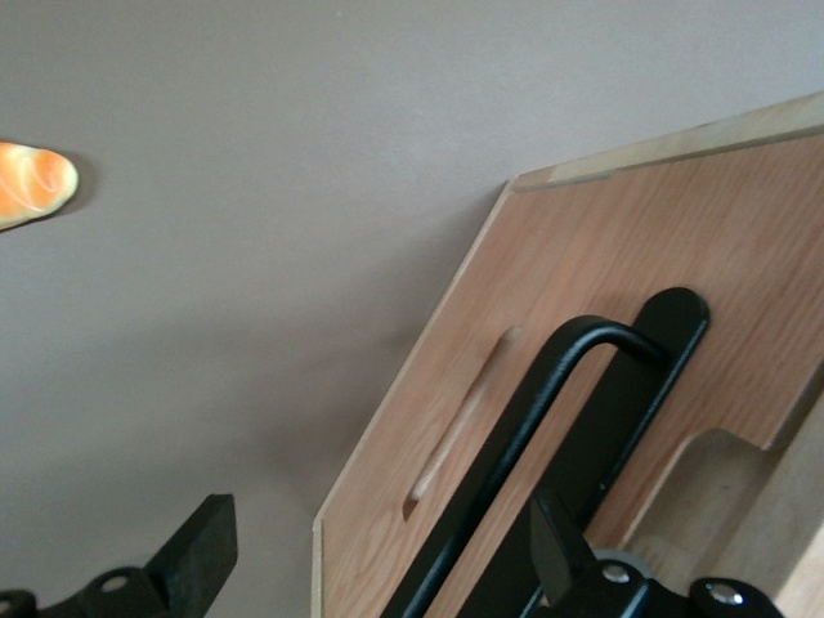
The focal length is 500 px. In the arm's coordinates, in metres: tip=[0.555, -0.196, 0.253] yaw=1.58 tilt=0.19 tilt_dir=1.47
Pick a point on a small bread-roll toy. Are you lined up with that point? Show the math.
Small bread-roll toy: pixel (39, 179)
Where the gripper would land: (341, 327)
Offset right in the image ≈ -0.190 m
Offset up in the image ≈ 0.112 m
Image right, in the arm's axes = (cos(yaw), sin(yaw)) = (cos(1.58), sin(1.58)) = (-0.009, 1.000)
Image up, in the arm's axes = (-sin(yaw), cos(yaw)) = (-1.000, -0.009)
Move = offset right × image right + offset up × image up = -0.190 × (-0.009, 1.000) + 0.112 × (-1.000, -0.009) = (-0.110, -0.191) m
New position = tip + move = (0.555, -0.196) + (-0.110, -0.191) = (0.445, -0.387) m
Distance to move = √((-0.110)² + (-0.191)²) = 0.220 m
Lined up (within 0.02 m)? 0.220 ≥ 0.02, so no
